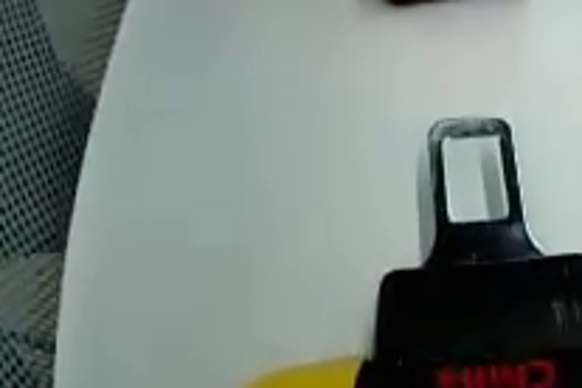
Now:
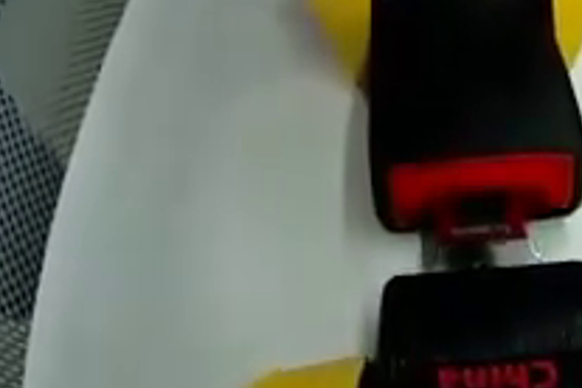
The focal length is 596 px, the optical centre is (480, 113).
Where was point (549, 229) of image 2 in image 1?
[512, 0]
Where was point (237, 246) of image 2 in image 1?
[268, 24]
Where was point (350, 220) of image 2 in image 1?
[361, 7]
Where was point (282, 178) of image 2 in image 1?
out of view
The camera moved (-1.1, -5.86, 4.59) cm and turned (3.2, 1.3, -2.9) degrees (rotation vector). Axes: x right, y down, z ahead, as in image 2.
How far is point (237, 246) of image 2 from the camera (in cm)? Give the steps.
Match in image 1: (268, 24)
Lens distortion: too large to triangulate
Depth ≈ 14.7 cm
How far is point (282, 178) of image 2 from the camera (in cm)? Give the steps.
Match in image 1: out of view, so can't triangulate
Depth ≈ 16.1 cm
